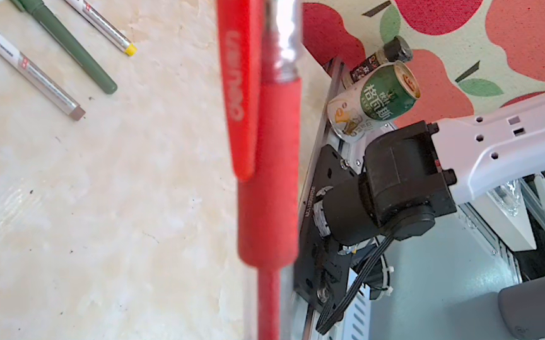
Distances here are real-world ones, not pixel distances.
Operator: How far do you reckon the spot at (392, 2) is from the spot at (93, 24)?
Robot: About 44.5 centimetres apart.
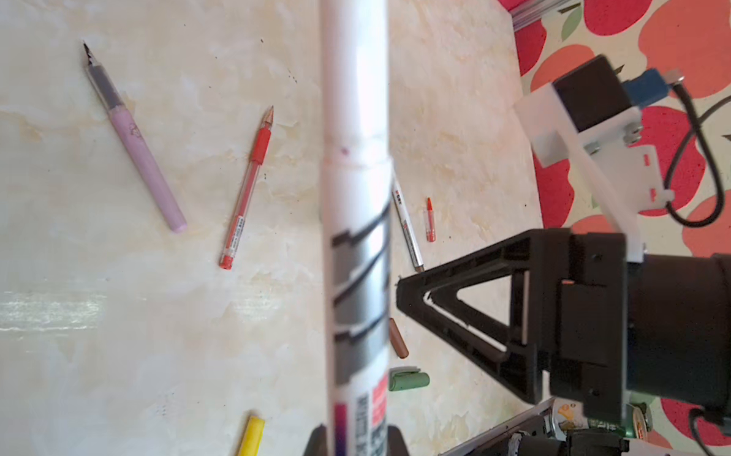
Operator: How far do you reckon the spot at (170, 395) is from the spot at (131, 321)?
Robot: About 5.0 centimetres apart.
